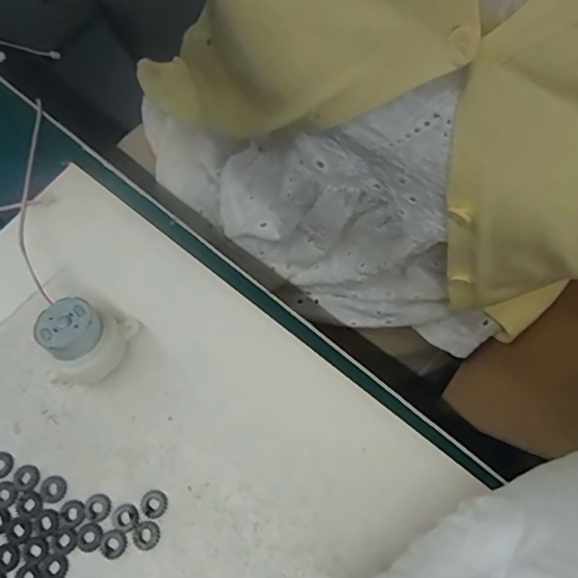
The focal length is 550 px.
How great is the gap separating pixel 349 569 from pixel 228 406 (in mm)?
80

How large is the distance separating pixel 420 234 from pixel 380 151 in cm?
5.6

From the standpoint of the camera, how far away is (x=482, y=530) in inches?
7.24

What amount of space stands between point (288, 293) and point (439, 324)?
11.1 centimetres

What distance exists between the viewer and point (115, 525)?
0.723 ft

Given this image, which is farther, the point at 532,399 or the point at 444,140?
the point at 532,399

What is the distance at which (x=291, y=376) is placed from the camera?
24.2 centimetres

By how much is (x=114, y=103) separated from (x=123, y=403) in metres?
0.460

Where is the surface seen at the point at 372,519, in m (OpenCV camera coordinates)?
(0.033, 0.091, 0.215)

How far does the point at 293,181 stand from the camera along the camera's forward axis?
31.7cm

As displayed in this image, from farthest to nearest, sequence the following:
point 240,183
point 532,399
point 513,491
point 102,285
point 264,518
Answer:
point 240,183
point 532,399
point 102,285
point 264,518
point 513,491

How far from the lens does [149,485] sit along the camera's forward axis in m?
0.225

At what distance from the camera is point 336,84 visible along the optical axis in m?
0.234

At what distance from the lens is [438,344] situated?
1.265ft

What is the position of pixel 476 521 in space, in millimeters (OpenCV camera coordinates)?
(65, 81, 187)

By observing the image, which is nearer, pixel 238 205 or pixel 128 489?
pixel 128 489

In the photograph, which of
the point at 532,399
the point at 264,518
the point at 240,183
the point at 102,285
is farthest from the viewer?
the point at 240,183

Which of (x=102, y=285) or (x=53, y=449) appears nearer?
(x=53, y=449)

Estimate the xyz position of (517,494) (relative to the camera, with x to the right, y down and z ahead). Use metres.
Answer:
(0.082, 0.074, 0.194)

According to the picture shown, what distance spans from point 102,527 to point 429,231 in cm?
20.6

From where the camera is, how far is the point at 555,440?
308 mm

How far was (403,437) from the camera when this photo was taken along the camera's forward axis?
0.746ft

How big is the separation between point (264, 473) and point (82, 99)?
490mm
